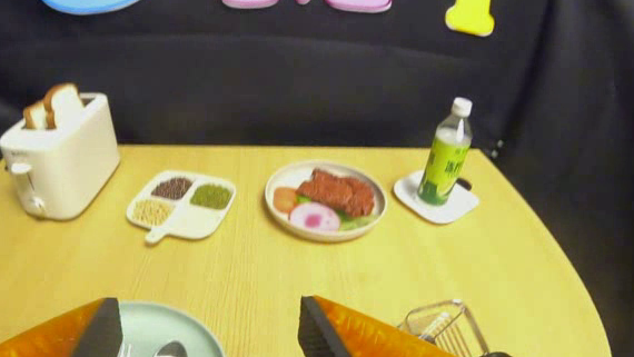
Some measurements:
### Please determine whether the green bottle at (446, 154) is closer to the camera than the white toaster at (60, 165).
No

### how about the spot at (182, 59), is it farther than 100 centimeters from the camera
No

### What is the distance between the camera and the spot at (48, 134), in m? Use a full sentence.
The z-distance from the camera to the spot at (48, 134) is 0.458 meters.

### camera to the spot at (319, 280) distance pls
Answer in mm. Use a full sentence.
In this image, the depth of the spot at (319, 280) is roughly 476 millimeters.

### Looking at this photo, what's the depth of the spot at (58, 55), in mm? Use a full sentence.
The range from the camera to the spot at (58, 55) is 602 millimeters.

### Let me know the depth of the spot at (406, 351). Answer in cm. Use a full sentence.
The range from the camera to the spot at (406, 351) is 10.3 centimeters.

